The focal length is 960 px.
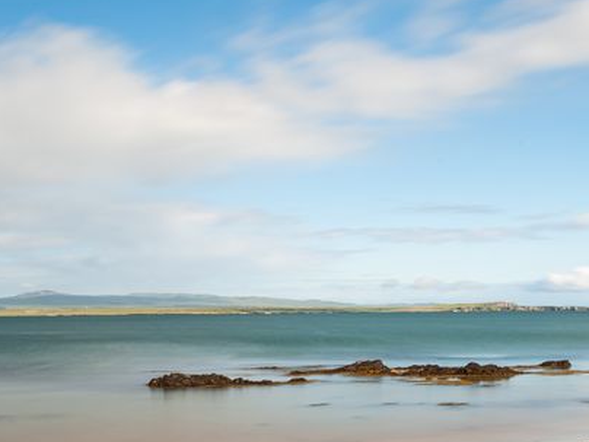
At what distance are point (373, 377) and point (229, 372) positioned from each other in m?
8.73

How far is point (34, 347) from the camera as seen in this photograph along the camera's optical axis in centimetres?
8173

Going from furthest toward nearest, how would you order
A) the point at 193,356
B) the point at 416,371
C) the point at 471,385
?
the point at 193,356, the point at 416,371, the point at 471,385

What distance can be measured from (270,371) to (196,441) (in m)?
25.3

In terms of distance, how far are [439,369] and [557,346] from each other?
29.1m

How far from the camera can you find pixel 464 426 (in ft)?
80.7

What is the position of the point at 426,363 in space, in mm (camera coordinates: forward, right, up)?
(52755, 7272, -7907)

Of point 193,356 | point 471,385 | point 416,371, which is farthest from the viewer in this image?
point 193,356

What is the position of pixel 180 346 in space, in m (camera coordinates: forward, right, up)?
(82.79, -9.15, -10.36)

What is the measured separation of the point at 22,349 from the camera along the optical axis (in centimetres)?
7936

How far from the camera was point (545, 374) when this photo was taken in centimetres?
4157

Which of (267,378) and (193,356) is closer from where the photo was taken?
(267,378)

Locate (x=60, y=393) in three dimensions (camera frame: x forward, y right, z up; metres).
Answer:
(38.84, -8.66, -6.51)

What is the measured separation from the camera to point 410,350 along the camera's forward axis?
2770 inches

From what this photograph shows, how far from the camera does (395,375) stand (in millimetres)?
43202

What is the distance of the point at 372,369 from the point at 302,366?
27.3 feet

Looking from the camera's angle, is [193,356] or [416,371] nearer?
[416,371]

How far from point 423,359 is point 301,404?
1097 inches

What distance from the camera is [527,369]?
4413 cm

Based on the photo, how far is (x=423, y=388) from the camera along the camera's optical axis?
1448 inches

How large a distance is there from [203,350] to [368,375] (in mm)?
33260

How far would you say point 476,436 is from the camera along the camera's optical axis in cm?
2253

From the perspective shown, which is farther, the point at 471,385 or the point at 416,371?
the point at 416,371
